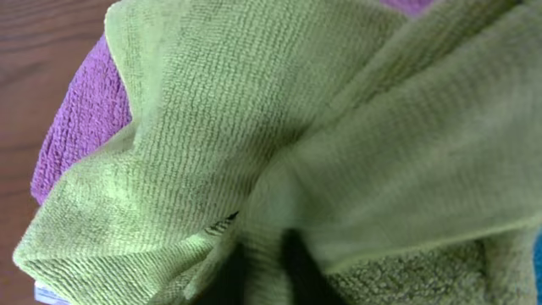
Range to the spot at (204, 73)?
Answer: 0.094 m.
nearer the camera? the spot at (86, 103) or the spot at (32, 87)
Answer: The spot at (86, 103).
Who's closer to the camera, the spot at (52, 46) or the spot at (318, 158)?
Answer: The spot at (318, 158).
What's the depth of the spot at (201, 128) in this frame?
Answer: 0.095 m.
Let me know the depth of the spot at (81, 28).
Answer: 0.198 m.
Find the real distance, not the image one, between the spot at (204, 73) and the spot at (318, 158).
Answer: 0.049 m.
